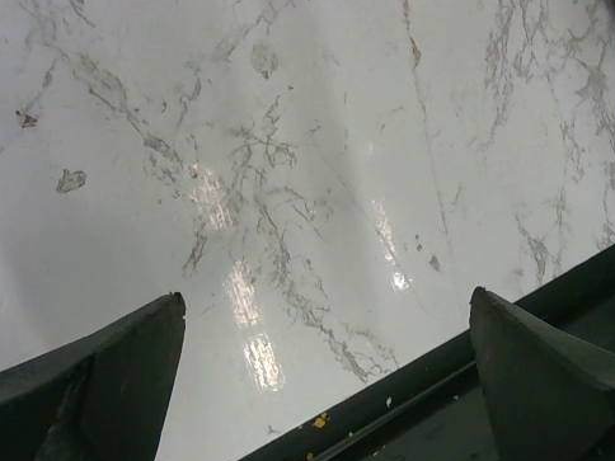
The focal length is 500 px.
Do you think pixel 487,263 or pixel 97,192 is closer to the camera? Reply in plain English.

Comparing how far pixel 487,263 and pixel 97,192 are from the camera, the nearer is pixel 97,192.

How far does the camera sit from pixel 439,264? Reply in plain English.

From where the picture was taken, pixel 439,264 is about 27.2 cm away.

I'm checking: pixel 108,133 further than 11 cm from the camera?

Yep.

